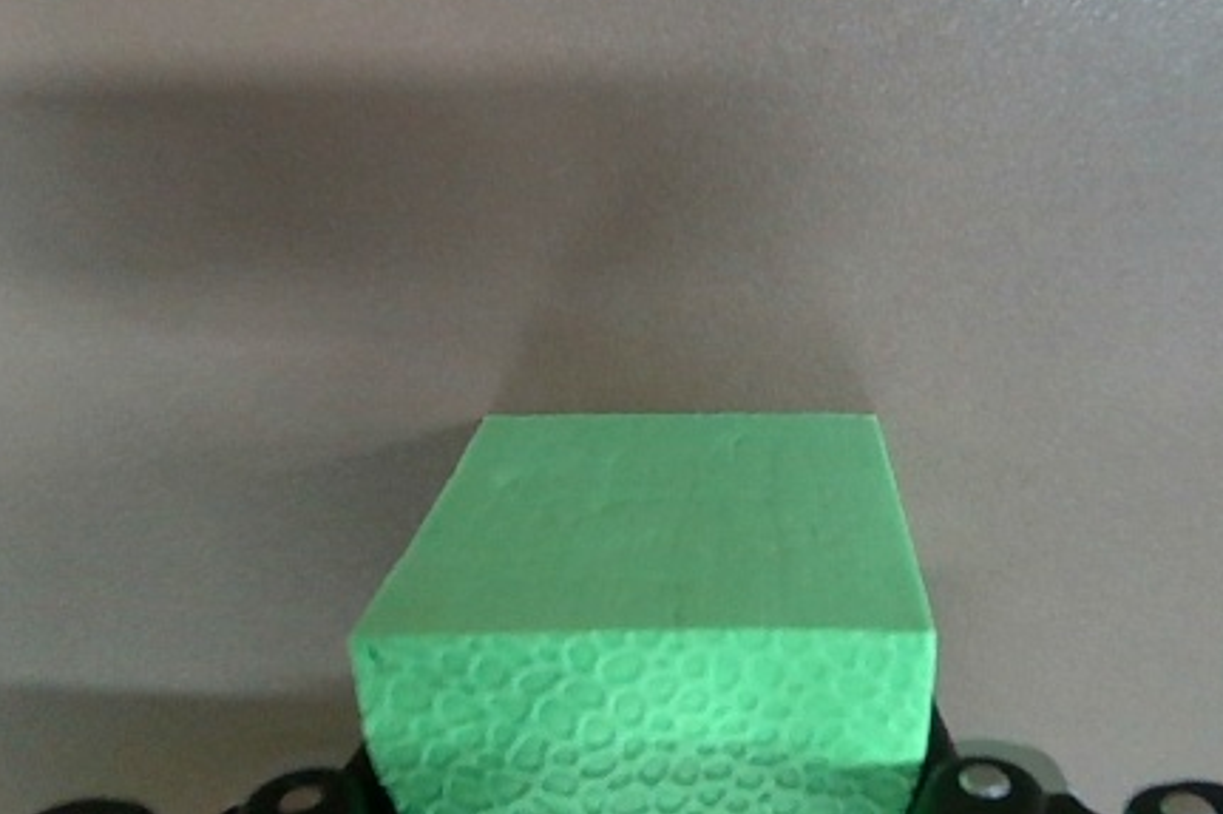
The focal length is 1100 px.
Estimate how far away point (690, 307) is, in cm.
16.1
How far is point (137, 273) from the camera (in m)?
0.16
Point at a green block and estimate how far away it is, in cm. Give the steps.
Pixel: (645, 645)
Endpoints: (358, 684), (932, 684)
Apparent size = 932 − 358 = 574 px
Physical size ≈ 5.6 cm
Distance from the camera = focal length × physical size ÷ apparent size = 1100 × 5.6 ÷ 574 = 10.7 cm
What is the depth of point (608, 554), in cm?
12.0
